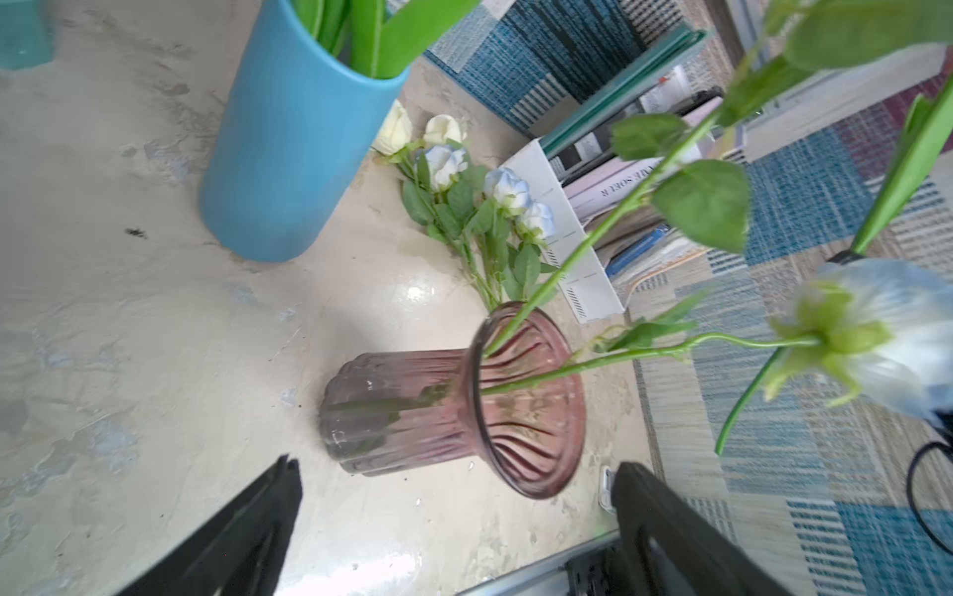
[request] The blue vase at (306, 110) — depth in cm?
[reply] approx. 17.4 cm
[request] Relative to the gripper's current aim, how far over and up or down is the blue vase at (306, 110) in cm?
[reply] 8.1 cm left, 8.7 cm up
